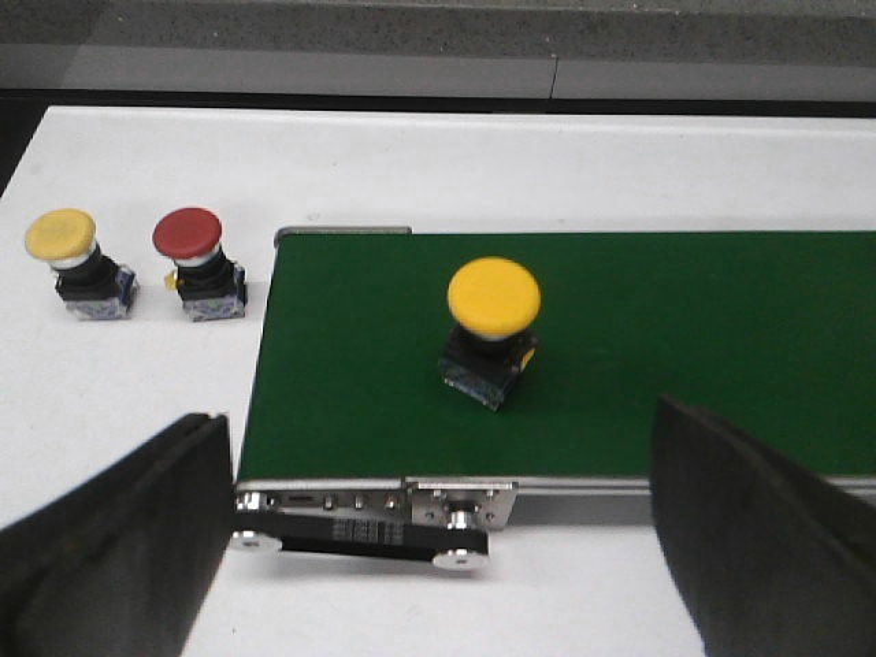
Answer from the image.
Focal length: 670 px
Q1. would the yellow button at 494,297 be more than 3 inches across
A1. nope

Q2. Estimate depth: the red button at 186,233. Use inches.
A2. 15.1 inches

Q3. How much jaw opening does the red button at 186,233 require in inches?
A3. 1.4 inches

